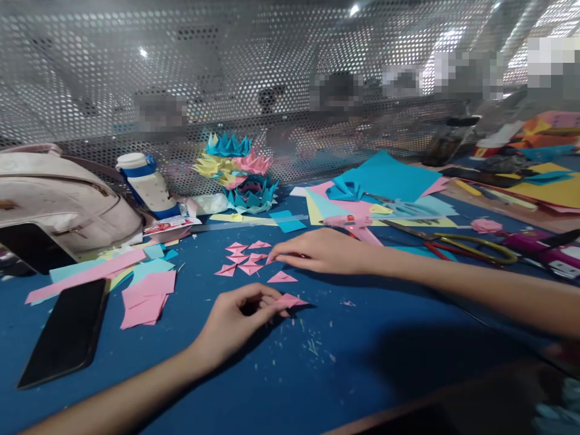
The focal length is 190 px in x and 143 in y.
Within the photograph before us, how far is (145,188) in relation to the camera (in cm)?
37.7

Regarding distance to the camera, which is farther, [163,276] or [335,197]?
[335,197]

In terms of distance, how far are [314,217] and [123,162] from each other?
0.462 metres

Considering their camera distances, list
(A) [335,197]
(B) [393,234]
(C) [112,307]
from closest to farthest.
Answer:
(C) [112,307]
(B) [393,234]
(A) [335,197]

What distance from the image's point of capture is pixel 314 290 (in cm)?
32.4

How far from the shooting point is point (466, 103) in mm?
679

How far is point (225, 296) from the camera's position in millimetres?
227

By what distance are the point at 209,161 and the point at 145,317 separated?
1.365ft

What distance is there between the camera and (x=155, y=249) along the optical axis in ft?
1.130

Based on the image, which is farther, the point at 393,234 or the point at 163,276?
the point at 393,234

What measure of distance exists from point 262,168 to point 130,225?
0.379 metres

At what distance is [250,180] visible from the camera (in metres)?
0.509

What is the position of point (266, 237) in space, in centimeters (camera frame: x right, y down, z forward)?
(-5.5, 5.9, 42.6)

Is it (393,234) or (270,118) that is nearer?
(393,234)

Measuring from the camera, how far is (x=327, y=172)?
0.720m

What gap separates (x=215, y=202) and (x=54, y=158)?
33.8cm

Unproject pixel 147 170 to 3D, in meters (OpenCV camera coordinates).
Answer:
(-0.324, -0.143, 0.366)

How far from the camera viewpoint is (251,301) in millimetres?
262

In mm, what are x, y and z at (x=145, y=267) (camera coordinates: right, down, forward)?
(-287, 132, 324)

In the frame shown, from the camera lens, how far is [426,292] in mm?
342

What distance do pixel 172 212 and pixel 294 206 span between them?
0.346m

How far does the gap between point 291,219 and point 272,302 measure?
0.268 meters

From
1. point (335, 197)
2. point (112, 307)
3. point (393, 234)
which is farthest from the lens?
point (335, 197)
